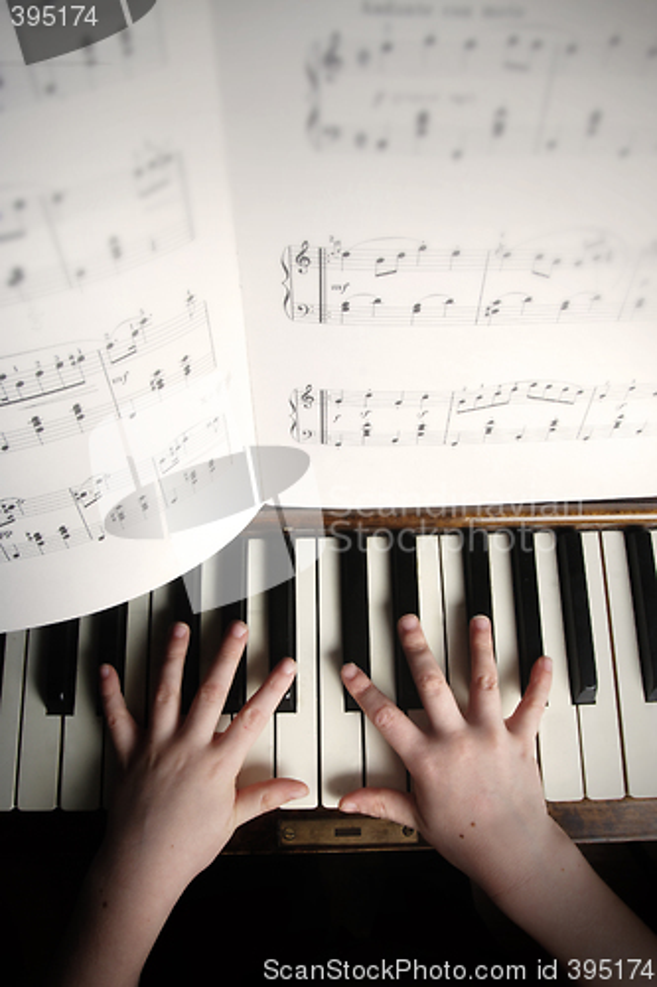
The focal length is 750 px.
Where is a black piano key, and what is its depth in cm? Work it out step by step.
Position in the image: (577, 616)
Endpoints: (567, 530), (584, 701)
Apparent span = √((584 - 567)² + (701 - 530)²) = 172 px
Physical span ≈ 9.3 cm
Depth = focal length · physical span / apparent span = 750 · 9.3 / 172 = 40.6 cm
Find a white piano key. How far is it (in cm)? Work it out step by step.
Position in the image: (559, 701)
Endpoints: (545, 531), (565, 800)
Apparent span = √((565 - 545)² + (800 - 531)²) = 270 px
Physical span ≈ 14.3 cm
Depth = focal length · physical span / apparent span = 750 · 14.3 / 270 = 39.7 cm
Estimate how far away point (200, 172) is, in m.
0.262
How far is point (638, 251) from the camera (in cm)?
28.8
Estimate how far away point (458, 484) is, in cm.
40.1
